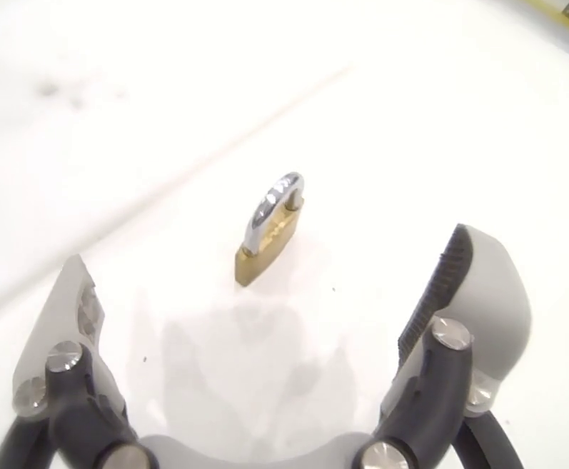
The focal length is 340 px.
the surface at (x=370, y=350) depth estimate: 18.4cm
camera proximity the surface at (x=132, y=332) vs the surface at (x=108, y=171): the surface at (x=132, y=332)
the surface at (x=264, y=275) camera range: 19.5cm
